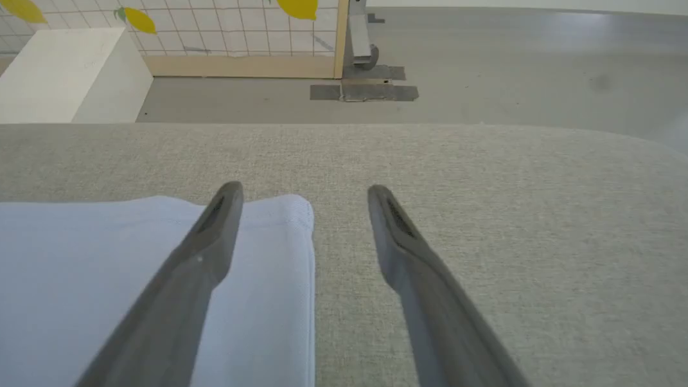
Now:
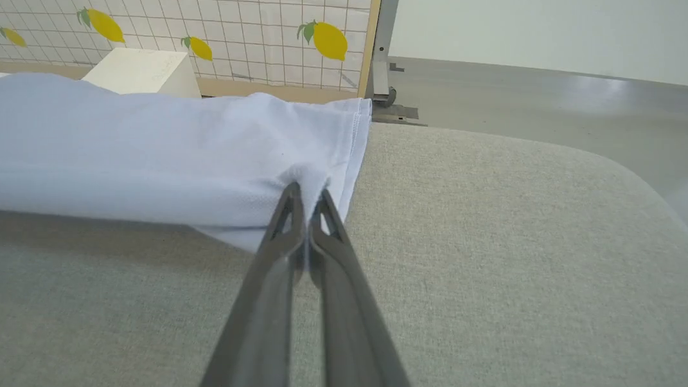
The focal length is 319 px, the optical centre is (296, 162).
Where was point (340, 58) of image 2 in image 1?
[311, 17]
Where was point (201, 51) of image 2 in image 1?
[141, 24]
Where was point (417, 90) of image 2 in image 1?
[402, 43]
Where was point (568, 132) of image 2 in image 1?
[564, 76]
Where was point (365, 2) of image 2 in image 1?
out of view
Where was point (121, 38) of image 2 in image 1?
[41, 19]
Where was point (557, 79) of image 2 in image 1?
[551, 17]
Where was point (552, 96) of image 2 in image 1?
[545, 36]
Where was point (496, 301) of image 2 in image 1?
out of view
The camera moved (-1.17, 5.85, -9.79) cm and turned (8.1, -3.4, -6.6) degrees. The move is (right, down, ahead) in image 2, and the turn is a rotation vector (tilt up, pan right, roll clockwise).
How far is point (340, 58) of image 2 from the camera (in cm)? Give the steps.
In image 1: (311, 17)
Lens distortion: small
With the camera's turn undone = (311, 17) rotated by (-8.1, 3.4, 6.6) degrees = (342, 71)
Disparity in y = 71 − 58 = 13 px
Pixels from centre = 71 − 162 = -91 px
Depth = (focal length × move down − pixels from centre × move ahead) ÷ disparity = (319 × 5.85 − (-91) × (-9.79)) ÷ 13 = (1866.15 − 890.89) ÷ 13 = 975.26 ÷ 13 = 75.0 cm
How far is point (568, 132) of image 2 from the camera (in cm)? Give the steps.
In image 1: (564, 76)
Lens distortion: small
With the camera's turn undone = (564, 76) rotated by (-8.1, 3.4, 6.6) degrees = (598, 153)
Disparity in x = 598 − 568 = 30 px
Pixels from centre = 598 − 296 = 302 px
Depth = (focal length × move right − pixels from centre × move ahead) ÷ disparity = (319 × (-1.17) − 302 × (-9.79)) ÷ 30 = (-373.23 − (-2956.58)) ÷ 30 = 2583.35 ÷ 30 = 86.1 cm
